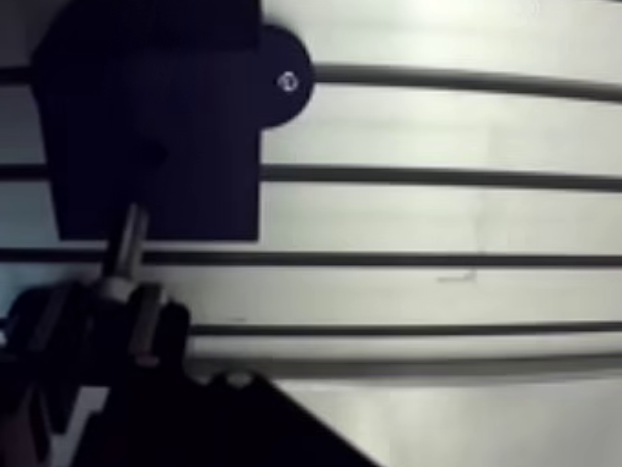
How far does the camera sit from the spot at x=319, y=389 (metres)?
0.397
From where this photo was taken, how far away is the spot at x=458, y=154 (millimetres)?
321
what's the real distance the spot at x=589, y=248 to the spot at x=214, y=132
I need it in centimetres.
23.1
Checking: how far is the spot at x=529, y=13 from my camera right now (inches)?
11.0
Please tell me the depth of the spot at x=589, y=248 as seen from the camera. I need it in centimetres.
36.1
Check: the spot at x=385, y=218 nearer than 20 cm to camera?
No.
